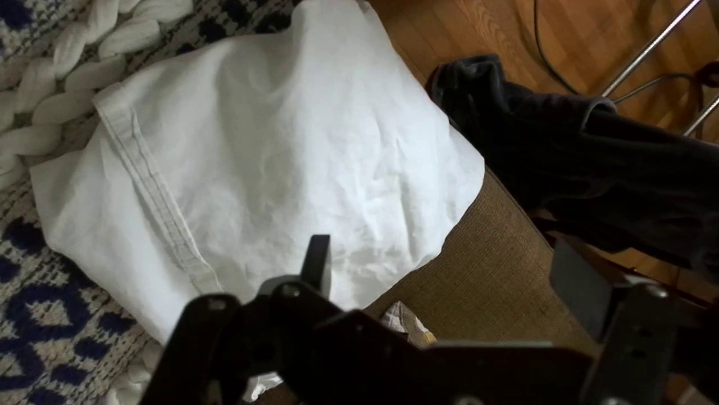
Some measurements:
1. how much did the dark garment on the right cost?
Can't tell its price from a photo.
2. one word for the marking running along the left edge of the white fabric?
Stitching
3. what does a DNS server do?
Translates domain names to IP addresses
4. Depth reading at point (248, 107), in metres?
0.222 m
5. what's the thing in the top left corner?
It's a chunky off-white braid, like thick knitted yarn.
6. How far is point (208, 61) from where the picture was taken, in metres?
0.218 m
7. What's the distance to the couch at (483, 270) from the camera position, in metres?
0.481 m
